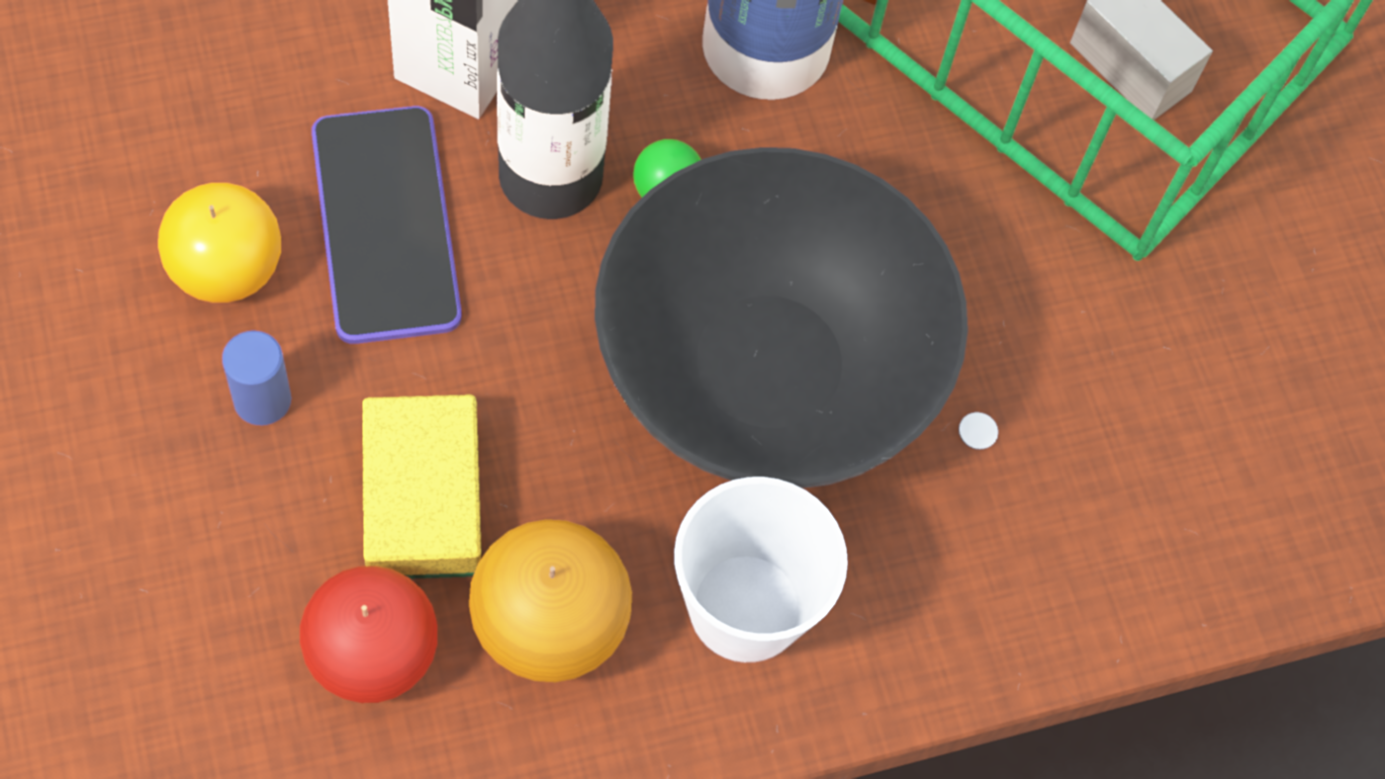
Question: Estimate how far the bowl seen at 781,316 lies from the spot at pixel 780,604 in the physical scene.
Answer: approx. 0.17 m

Question: How much is the distance from the cup seen at 758,566 to the sponge seen at 421,485?
Answer: approx. 0.18 m

Question: Estimate how far the spot at pixel 773,396 lies from the cylinder seen at 257,378 in the physical scene.
Answer: approx. 0.28 m

Question: camera to the cylinder seen at 257,378 distance pls
Answer: approx. 1.19 m

